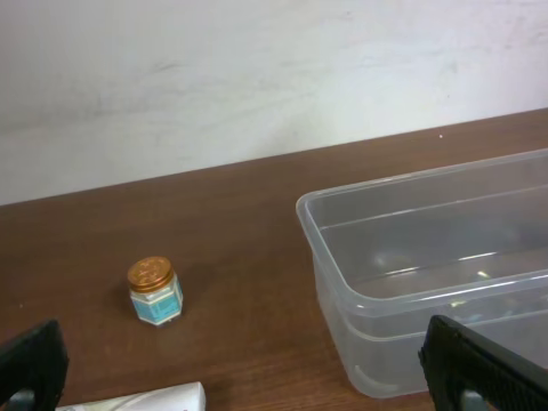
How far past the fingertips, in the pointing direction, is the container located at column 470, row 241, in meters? 0.221 meters
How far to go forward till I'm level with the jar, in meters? 0.178 meters
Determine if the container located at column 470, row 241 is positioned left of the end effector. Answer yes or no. No
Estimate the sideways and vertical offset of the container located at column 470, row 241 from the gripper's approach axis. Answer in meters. 0.206 meters to the right, then 0.106 meters down
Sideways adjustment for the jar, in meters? 0.077 meters to the left
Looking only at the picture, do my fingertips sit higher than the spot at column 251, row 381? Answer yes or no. Yes
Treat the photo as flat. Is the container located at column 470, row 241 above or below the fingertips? Above
